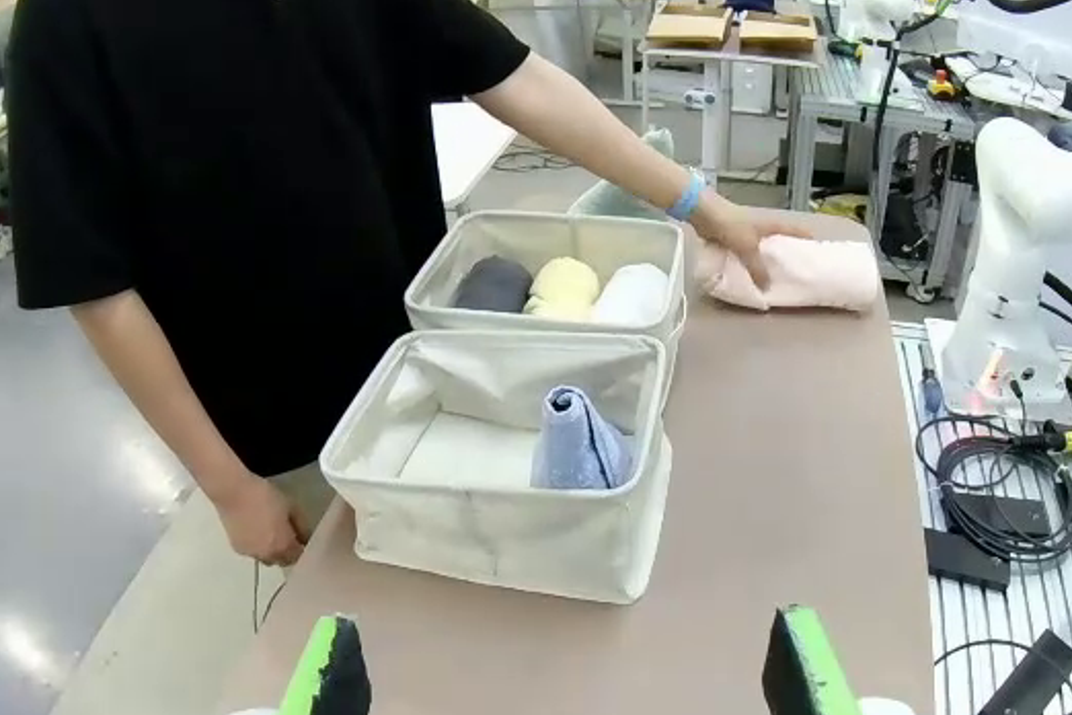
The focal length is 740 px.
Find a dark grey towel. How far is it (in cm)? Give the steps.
Position in the image: (498, 286)
Edge pixels: (462, 280), (530, 287)
Span in the image = sqrt((530 - 462)^2 + (287 - 280)^2) = 68 px
Real span ≈ 8.7 cm
Distance = focal length * real span / span in the image = 740 * 8.7 / 68 = 94.7 cm
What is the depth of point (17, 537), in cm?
195.7
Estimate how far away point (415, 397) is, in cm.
78.0
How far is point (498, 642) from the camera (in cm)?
61.6
